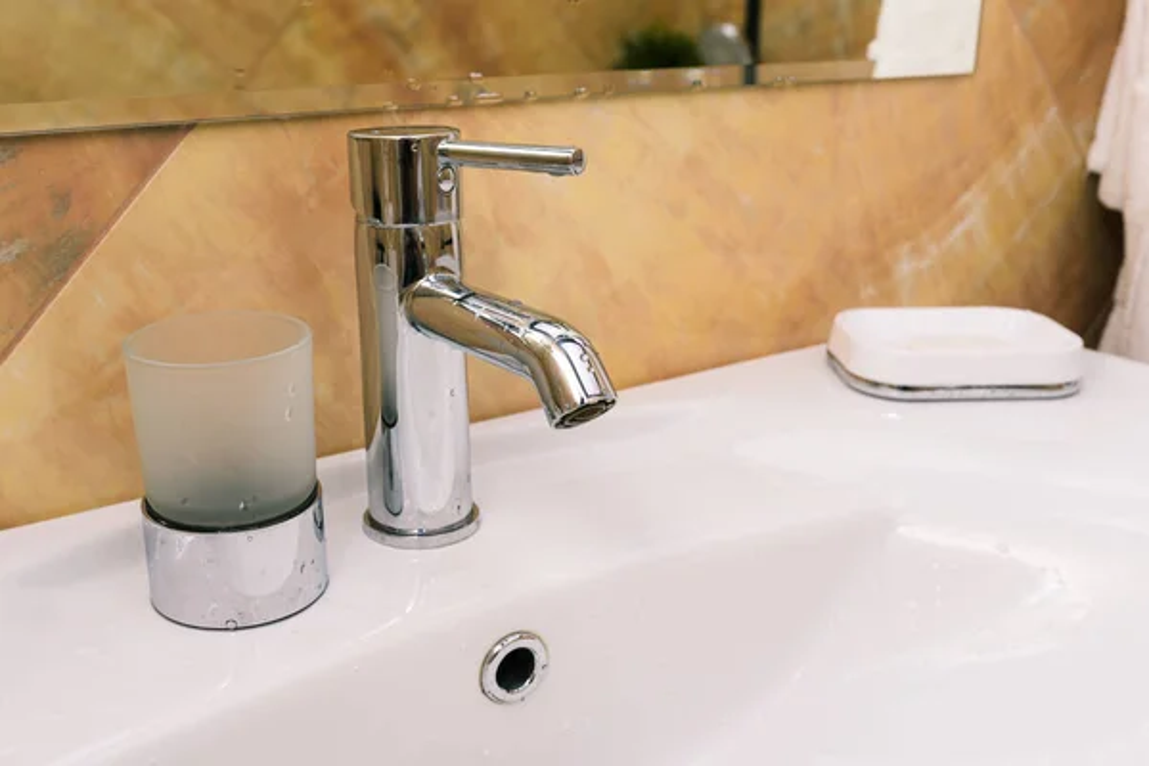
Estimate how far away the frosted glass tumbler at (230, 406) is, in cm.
43.4
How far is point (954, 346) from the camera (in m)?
0.681
